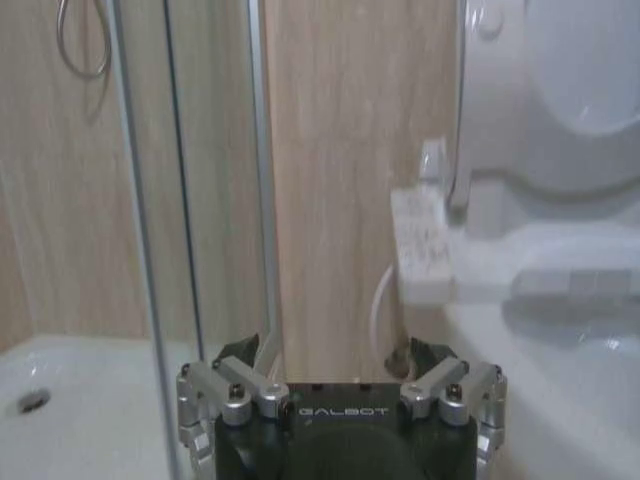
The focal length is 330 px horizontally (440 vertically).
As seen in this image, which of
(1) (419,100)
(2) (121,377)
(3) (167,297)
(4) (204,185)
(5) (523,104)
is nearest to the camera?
(5) (523,104)

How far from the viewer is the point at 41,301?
1026 mm

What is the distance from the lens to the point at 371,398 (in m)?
0.125

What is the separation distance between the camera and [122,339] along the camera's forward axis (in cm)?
101.8

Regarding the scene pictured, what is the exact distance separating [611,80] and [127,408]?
3.702ft

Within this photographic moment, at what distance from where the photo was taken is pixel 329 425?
0.113m

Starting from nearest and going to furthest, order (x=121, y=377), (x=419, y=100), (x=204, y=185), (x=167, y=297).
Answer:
(x=167, y=297) → (x=204, y=185) → (x=419, y=100) → (x=121, y=377)

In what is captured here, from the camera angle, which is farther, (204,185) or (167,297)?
(204,185)

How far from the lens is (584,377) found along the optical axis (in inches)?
18.33

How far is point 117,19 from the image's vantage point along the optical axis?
42.2 cm

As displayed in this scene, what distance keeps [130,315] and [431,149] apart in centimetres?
94.0

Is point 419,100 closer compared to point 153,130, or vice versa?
point 153,130

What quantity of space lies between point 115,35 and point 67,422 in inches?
29.23

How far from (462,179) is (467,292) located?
0.417 feet

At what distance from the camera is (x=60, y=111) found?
950 mm

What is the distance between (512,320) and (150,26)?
0.609 metres

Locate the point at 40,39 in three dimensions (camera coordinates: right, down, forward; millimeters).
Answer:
(-797, -435, 932)

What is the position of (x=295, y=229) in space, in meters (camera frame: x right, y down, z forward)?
(-0.069, -0.028, 0.876)

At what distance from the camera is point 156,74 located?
49.3 centimetres

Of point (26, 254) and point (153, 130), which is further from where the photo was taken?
point (26, 254)

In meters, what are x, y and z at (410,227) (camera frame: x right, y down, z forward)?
(0.117, -0.016, 0.428)

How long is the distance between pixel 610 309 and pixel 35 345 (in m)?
1.407

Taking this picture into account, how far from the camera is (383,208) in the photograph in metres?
0.839
